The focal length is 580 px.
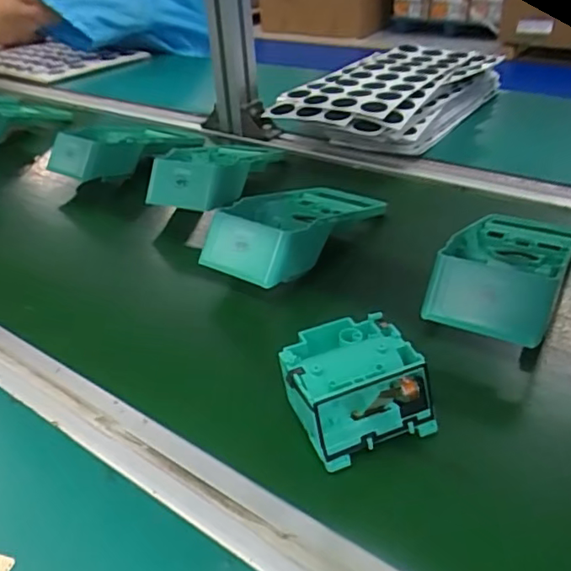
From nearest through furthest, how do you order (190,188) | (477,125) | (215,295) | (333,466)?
(333,466) → (215,295) → (190,188) → (477,125)

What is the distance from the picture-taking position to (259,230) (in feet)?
1.46

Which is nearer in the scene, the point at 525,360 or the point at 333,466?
the point at 333,466

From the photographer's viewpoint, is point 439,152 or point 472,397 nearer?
point 472,397

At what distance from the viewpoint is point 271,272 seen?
1.456 feet

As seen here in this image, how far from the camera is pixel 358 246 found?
535 millimetres

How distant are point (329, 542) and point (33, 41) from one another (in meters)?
1.24

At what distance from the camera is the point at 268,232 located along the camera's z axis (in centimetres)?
44.5

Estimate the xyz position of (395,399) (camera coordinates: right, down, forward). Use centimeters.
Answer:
(6.3, 6.6, 33.2)

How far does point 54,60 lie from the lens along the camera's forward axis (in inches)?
46.16

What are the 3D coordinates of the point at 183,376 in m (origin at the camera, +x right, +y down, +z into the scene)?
(-0.084, 0.075, 0.476)

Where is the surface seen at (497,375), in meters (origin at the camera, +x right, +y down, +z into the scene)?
(0.139, 0.059, 0.378)

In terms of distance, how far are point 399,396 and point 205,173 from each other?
31.3cm

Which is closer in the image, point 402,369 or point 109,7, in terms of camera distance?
point 402,369

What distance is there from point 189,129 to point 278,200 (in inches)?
13.01

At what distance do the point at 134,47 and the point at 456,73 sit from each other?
27.97 inches

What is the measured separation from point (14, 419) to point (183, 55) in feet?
3.27

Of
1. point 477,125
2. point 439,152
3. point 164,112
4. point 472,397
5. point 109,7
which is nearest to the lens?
point 472,397

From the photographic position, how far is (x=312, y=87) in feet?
2.37

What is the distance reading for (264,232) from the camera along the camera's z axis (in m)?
0.44

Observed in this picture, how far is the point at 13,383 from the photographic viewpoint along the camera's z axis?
0.39 meters

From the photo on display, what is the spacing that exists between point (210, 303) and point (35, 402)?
0.511ft

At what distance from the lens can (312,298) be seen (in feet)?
1.51
